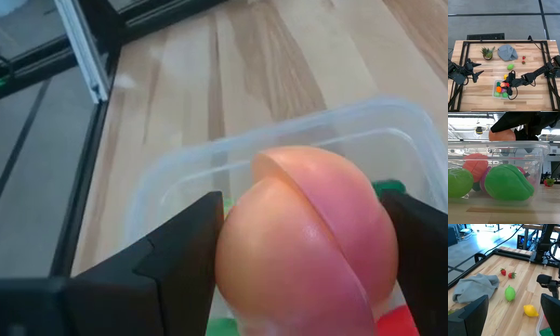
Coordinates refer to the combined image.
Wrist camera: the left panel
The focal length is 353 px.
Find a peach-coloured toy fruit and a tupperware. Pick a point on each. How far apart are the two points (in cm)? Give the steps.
Peach-coloured toy fruit: pixel (307, 238), depth ≈ 7.6 cm
Tupperware: pixel (354, 137), depth ≈ 19.2 cm
Gap across the image ≈ 4.5 cm
Depth gap = 19.2 − 7.6 = 11.6 cm
Straight-line distance = √(gap across the image² + depth gap²) = √(4.5² + 11.6²) = 12.4 cm
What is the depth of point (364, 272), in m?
0.08
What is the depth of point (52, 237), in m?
0.31
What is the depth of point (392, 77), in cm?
28.6
